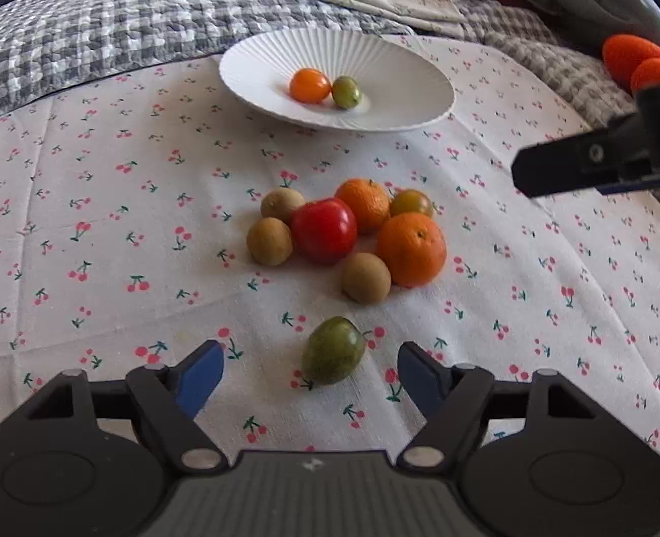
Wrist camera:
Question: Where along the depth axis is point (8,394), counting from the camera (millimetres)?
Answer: 147 millimetres

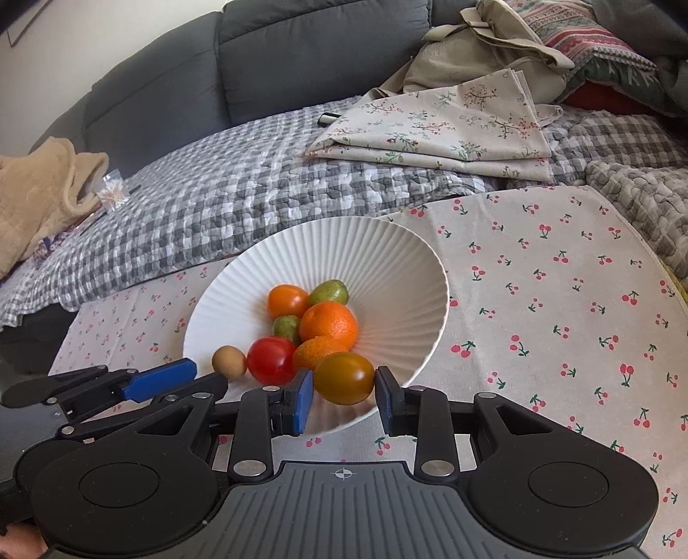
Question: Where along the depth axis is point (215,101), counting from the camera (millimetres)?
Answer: 735 millimetres

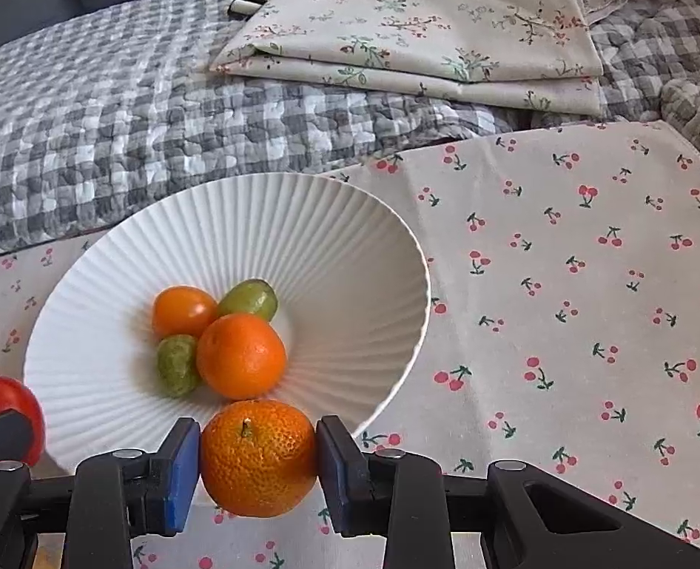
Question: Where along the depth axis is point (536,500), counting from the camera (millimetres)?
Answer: 84 millimetres

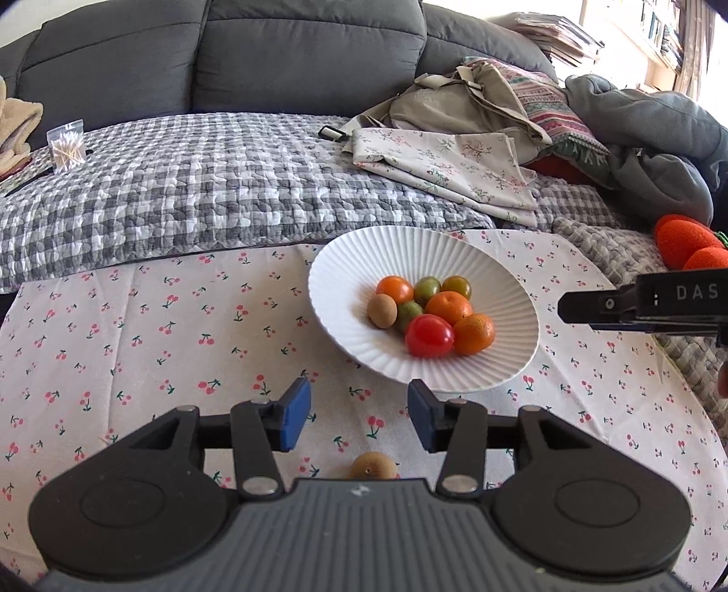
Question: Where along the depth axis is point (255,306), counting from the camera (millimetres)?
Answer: 308 millimetres

